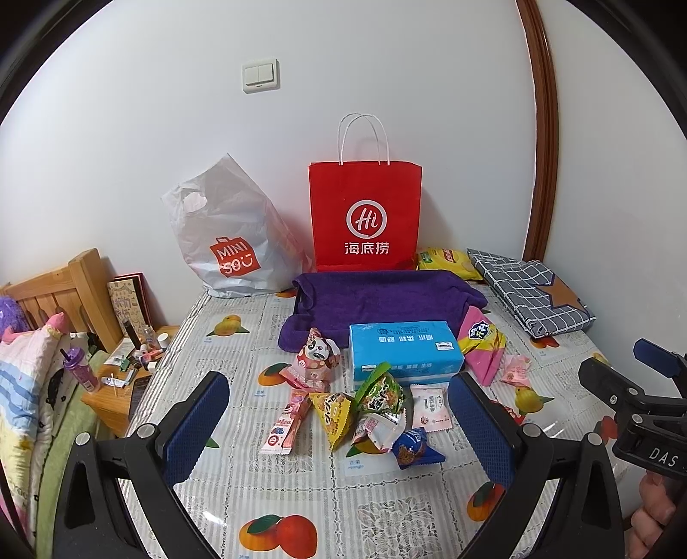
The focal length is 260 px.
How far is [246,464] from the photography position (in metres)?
0.25

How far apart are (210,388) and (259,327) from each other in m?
0.40

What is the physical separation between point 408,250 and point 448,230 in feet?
0.68

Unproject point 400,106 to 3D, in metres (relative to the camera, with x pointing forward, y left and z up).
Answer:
(0.500, -0.150, 0.464)

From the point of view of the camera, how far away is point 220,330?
1.540 feet

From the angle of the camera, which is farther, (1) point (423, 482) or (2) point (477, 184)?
(2) point (477, 184)

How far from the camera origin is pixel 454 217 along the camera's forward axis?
65.3cm

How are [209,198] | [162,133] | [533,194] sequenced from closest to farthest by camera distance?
[209,198] → [162,133] → [533,194]

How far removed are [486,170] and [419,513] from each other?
0.77 metres

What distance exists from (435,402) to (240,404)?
0.867 feet

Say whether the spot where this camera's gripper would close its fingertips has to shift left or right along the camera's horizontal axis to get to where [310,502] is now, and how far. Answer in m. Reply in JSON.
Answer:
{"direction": "left", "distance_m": 0.030}

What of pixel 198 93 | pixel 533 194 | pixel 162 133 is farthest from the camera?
pixel 533 194

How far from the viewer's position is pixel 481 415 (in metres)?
0.08

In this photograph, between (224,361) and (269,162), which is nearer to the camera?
(224,361)

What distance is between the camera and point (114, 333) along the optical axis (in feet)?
2.19

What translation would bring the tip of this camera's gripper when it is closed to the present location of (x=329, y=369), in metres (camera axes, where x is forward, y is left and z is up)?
(0.226, 0.013, -0.063)

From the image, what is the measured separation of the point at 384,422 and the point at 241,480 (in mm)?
182

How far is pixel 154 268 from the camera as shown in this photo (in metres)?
0.68

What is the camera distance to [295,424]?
284mm

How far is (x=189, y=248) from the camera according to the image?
19.53 inches

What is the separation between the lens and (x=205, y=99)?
452mm

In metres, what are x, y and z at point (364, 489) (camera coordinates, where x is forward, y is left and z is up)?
(0.230, -0.028, -0.205)

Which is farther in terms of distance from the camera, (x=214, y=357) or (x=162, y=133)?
(x=162, y=133)

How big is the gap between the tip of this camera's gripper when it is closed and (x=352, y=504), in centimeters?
20.0

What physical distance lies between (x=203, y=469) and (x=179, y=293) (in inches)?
25.05

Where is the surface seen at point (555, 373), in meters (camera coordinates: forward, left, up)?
(0.333, -0.382, -0.130)

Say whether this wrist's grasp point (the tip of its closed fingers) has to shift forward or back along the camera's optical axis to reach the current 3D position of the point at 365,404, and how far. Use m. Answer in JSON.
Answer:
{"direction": "forward", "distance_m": 0.152}
